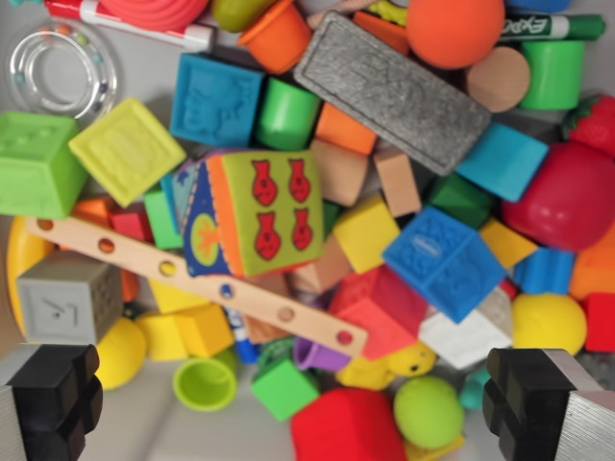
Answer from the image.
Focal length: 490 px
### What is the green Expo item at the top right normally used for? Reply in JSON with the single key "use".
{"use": "writing on a whiteboard"}

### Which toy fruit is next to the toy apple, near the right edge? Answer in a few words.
A strawberry

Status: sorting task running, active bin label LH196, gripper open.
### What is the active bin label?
The active bin label is LH196.

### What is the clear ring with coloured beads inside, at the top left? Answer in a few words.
A baby's ring rattle

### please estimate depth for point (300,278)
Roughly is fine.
16 inches

